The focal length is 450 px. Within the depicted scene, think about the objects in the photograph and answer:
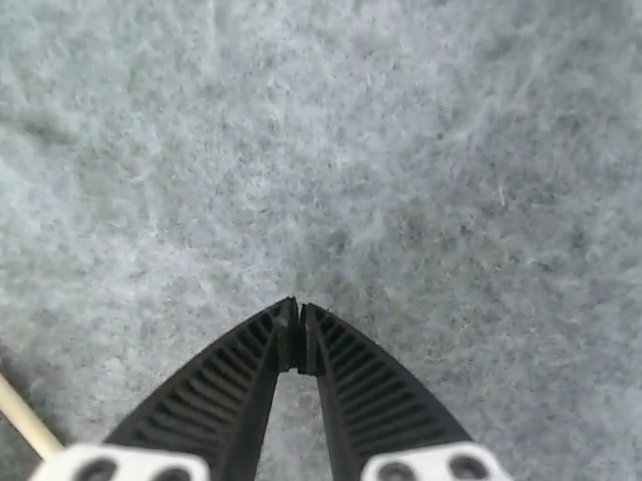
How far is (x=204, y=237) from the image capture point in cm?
12.8

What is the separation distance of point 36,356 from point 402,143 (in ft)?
0.396

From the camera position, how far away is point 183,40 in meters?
0.123

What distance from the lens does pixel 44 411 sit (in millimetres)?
131

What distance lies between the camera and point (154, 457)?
2.87 inches

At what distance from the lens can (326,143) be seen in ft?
0.416

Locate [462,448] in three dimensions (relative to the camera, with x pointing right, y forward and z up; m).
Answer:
(0.022, 0.077, -0.035)

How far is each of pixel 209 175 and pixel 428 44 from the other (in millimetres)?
71

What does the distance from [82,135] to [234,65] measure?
0.150 feet

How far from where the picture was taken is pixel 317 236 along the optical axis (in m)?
0.128

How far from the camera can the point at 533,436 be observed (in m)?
0.135

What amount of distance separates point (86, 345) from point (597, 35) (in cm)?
16.7

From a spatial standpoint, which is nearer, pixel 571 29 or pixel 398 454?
pixel 398 454

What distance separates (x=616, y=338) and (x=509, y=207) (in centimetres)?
5.1

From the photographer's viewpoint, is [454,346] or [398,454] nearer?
[398,454]

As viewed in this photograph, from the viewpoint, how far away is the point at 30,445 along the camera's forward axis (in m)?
0.130

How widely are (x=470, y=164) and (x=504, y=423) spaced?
0.077 metres

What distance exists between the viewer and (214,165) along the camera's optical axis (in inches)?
4.98

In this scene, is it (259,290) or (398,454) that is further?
(259,290)

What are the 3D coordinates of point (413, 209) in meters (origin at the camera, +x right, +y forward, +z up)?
(0.023, 0.128, 0.009)

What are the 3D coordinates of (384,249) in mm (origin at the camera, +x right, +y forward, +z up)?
(15, 129, -2)
